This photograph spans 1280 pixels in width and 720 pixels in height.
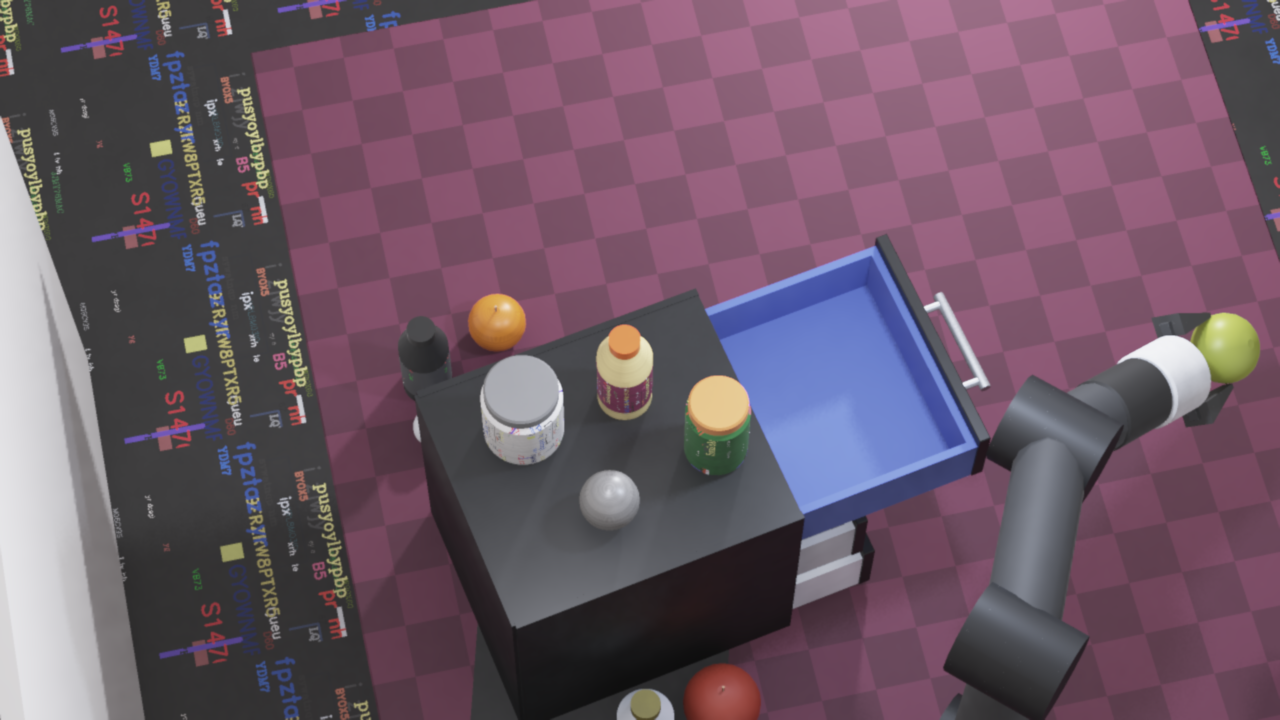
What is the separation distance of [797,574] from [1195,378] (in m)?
0.441

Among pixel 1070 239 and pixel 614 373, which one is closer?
pixel 614 373

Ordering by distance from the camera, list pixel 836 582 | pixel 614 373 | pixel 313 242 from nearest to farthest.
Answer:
pixel 614 373 < pixel 836 582 < pixel 313 242

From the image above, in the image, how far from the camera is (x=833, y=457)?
306.6 centimetres

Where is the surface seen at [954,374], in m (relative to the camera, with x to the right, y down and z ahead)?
(0.307, 0.014, 3.017)

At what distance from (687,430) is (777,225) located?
55.1 cm

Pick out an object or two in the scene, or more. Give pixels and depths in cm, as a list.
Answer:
- bottle (423, 355): 321.6 cm
- jar (522, 410): 288.4 cm

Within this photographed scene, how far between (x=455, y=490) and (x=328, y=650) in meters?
1.018

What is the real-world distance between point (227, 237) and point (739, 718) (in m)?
1.368

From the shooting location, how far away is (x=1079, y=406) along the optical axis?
2913mm

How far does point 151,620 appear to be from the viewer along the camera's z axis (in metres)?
3.931

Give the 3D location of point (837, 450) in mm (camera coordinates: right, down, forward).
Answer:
(196, 90, 3069)

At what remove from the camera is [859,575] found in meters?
3.190

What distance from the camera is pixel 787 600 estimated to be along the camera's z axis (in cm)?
312.6

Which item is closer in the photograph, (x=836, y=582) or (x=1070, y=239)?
(x=836, y=582)

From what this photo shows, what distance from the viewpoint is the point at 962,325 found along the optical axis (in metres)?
3.350

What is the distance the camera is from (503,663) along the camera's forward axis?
10.135 ft

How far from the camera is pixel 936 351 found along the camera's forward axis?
119.20 inches
